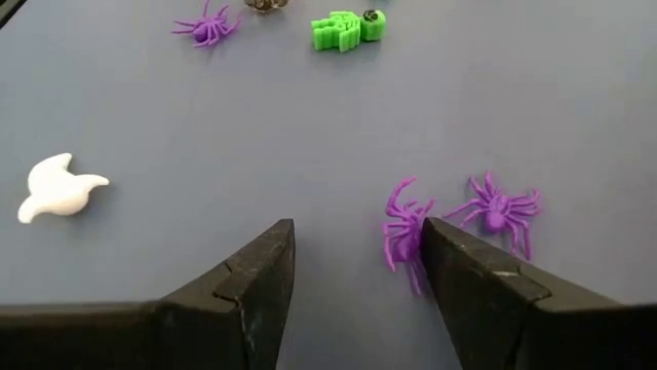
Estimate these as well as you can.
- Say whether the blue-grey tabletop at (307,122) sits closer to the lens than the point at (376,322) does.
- No
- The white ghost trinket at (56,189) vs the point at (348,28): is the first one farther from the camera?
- No
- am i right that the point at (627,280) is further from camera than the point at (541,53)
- No
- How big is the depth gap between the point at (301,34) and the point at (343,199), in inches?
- 1.8 in
